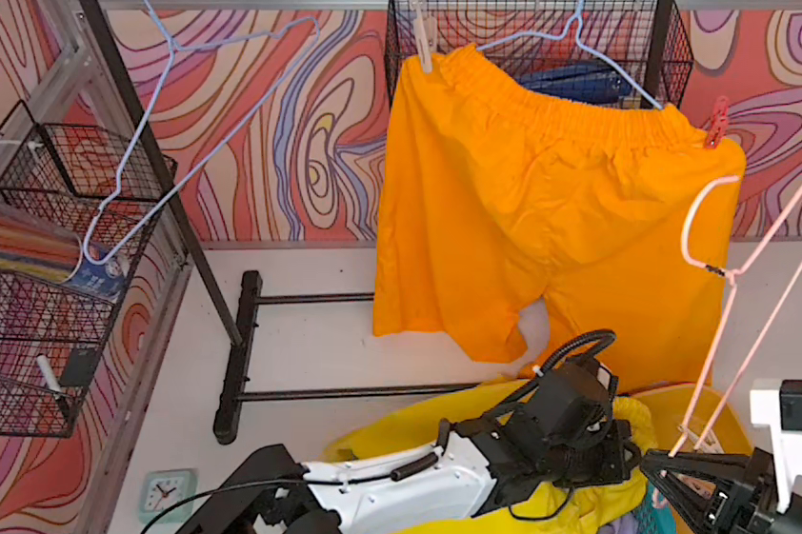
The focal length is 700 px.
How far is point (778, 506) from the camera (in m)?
0.503
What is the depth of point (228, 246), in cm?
126.0
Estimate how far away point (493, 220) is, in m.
0.823
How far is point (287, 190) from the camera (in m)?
1.179
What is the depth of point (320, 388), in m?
1.014
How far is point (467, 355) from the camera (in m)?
1.079
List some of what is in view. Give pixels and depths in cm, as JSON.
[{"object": "black clothes rack", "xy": [245, 391], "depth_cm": 104.3}]
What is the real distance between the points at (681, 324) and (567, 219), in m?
0.196
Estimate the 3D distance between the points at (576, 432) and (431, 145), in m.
0.392
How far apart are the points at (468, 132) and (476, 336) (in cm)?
39.0
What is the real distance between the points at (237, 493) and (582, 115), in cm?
49.8
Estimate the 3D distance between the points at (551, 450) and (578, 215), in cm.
29.5
